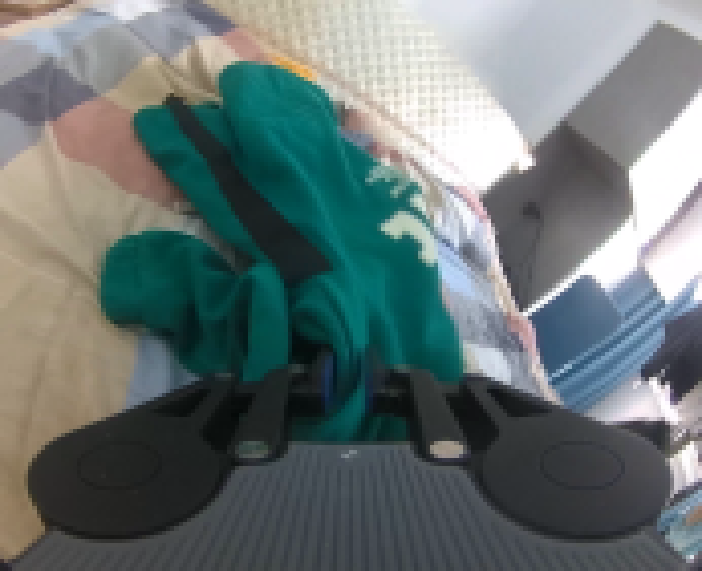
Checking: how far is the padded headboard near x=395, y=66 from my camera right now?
1.01 metres.

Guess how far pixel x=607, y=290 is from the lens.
1.72 metres.

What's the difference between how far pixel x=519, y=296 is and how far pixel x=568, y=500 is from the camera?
1.62 metres.

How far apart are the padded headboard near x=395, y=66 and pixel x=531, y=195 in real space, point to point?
1.08 metres.

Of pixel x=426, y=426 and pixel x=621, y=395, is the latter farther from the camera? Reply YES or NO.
YES.

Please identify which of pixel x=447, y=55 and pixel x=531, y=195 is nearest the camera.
Pixel x=447, y=55.

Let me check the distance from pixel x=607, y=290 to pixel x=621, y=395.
0.74 metres.

